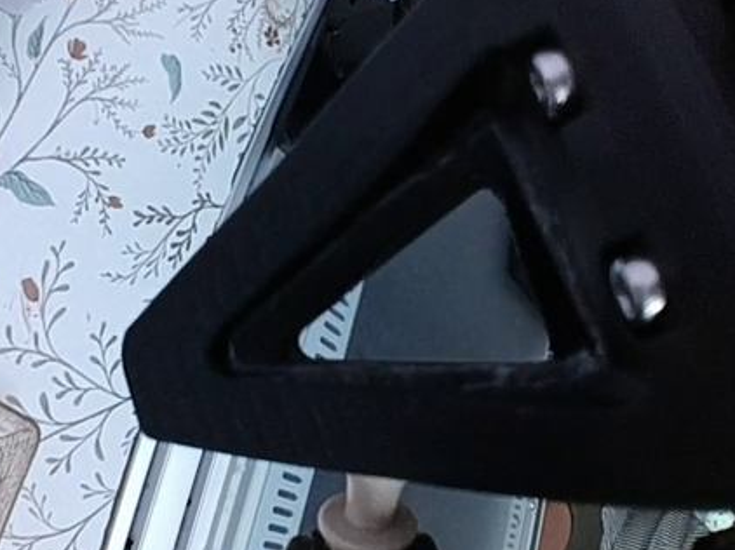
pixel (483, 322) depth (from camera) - 22 inches
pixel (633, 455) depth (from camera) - 2 inches
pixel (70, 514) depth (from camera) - 9 inches
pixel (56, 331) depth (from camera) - 9 inches
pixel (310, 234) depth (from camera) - 3 inches
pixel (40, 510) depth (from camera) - 9 inches
